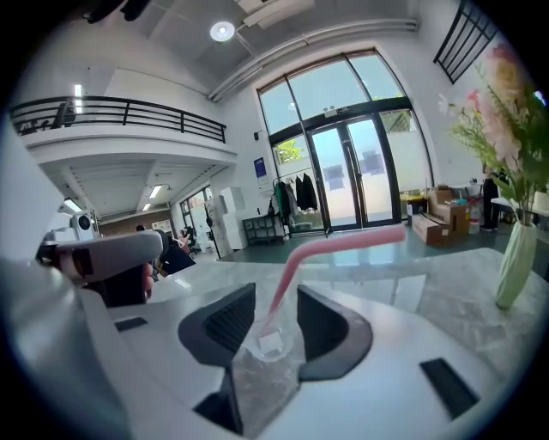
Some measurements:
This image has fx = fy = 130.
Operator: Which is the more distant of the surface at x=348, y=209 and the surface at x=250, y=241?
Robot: the surface at x=250, y=241
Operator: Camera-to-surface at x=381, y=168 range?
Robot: 7 feet
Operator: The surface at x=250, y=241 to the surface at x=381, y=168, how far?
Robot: 12 feet
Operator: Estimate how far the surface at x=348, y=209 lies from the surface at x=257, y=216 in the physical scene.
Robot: 7 feet
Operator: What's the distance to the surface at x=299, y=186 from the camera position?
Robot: 9 feet
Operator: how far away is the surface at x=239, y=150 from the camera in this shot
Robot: 10 feet
